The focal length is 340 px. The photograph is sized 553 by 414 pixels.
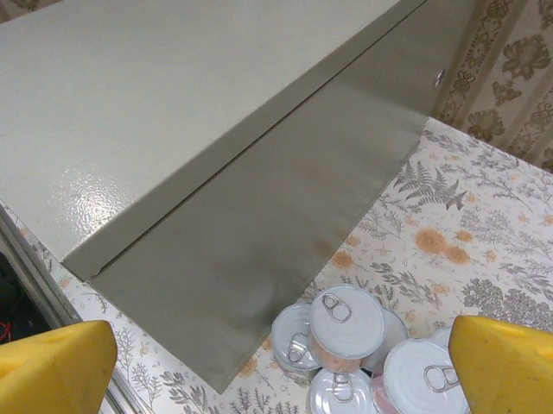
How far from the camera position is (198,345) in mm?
270

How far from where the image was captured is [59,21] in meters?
0.24

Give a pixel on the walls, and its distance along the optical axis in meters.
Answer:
(510, 69), 0.558 meters

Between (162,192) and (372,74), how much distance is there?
0.20 meters

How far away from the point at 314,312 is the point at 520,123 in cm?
53.7

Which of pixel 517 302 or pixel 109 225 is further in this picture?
pixel 517 302

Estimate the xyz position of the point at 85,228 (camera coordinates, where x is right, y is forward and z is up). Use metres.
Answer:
(-0.075, 0.130, -0.009)

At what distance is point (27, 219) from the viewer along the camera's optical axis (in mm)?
133

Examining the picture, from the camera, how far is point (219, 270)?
0.23m

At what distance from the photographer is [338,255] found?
51.1 cm

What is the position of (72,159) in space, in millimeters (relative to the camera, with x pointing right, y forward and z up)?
(-94, 152, 22)

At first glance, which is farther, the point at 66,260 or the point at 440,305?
the point at 440,305

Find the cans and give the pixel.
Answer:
[346, 321]

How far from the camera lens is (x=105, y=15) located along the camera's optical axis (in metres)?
0.24

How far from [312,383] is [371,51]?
0.32m

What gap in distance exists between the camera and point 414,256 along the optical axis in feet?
1.66

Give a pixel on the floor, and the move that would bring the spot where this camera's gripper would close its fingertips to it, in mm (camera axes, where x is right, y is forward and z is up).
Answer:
(484, 224), offset (327, 442, 7)

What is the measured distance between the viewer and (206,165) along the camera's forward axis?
16.2cm

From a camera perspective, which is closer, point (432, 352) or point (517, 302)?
point (432, 352)

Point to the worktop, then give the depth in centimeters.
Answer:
(173, 103), 17.5 centimeters

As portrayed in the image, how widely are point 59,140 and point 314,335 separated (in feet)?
0.88
